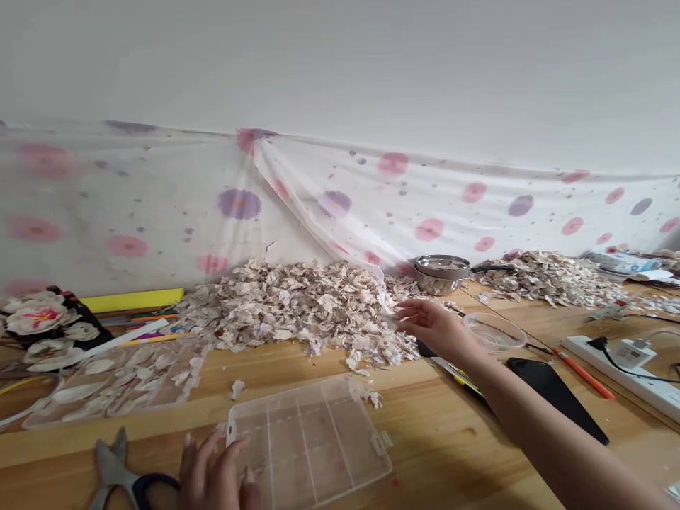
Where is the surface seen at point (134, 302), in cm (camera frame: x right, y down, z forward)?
(-47.3, 14.7, 53.0)

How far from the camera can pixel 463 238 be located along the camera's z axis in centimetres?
74.3

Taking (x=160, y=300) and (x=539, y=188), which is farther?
(x=539, y=188)

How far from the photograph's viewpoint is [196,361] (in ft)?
1.353

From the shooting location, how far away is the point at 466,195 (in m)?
0.637

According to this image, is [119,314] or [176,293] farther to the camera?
[176,293]

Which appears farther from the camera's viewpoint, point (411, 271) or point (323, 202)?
point (411, 271)

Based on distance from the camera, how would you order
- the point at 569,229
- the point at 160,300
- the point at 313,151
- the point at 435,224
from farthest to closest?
1. the point at 569,229
2. the point at 435,224
3. the point at 160,300
4. the point at 313,151

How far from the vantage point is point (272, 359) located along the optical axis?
1.408 feet

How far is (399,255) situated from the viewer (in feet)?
2.303

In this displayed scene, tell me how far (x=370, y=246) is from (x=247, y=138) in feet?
1.449

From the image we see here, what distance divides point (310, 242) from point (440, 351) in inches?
18.00

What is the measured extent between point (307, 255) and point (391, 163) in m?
0.384

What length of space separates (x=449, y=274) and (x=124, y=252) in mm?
838

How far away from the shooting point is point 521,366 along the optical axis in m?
1.076

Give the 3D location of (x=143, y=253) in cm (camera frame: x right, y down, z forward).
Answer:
(-47.4, -0.4, 55.5)

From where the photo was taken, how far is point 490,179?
0.637 m

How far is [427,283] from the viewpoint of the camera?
0.668m

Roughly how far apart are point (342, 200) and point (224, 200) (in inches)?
10.83

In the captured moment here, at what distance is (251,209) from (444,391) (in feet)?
2.031

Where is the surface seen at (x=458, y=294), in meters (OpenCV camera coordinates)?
(0.391, 0.172, 0.718)

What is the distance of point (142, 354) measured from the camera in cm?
43.5

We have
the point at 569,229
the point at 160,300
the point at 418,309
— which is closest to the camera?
the point at 418,309
